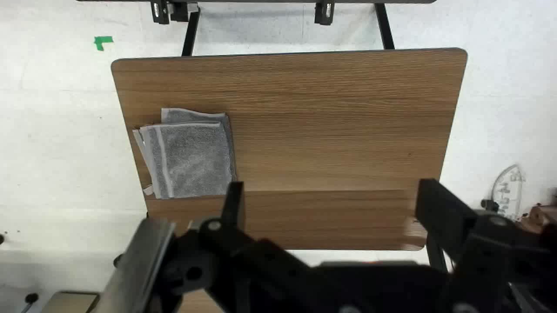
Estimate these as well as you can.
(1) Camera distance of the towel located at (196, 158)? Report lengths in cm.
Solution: That's 60.3 cm.
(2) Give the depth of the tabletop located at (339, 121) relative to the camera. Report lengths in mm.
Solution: Depth: 592 mm.
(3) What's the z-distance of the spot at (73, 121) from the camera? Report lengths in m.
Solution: Its depth is about 1.369 m.
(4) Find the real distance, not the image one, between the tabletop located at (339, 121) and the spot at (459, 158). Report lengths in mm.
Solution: That's roughly 967 mm.
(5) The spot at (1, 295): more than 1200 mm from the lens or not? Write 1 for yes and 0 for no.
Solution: 1
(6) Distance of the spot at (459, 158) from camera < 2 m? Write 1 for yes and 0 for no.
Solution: 1
